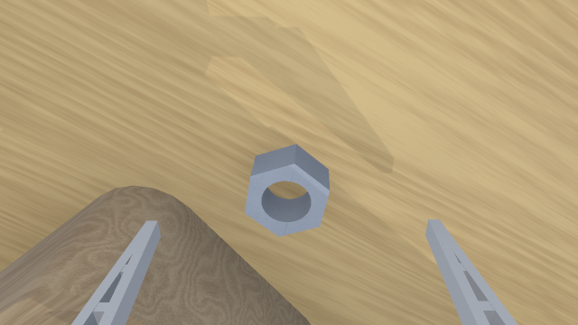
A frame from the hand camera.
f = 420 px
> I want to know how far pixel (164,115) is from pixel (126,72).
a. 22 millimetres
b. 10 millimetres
a.
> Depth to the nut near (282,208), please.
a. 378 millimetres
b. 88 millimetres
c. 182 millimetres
c.
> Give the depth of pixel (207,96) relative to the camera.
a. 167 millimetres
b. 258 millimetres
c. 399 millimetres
a.
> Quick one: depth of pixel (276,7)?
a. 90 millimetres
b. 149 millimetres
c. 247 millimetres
b.
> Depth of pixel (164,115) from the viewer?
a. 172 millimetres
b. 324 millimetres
a.
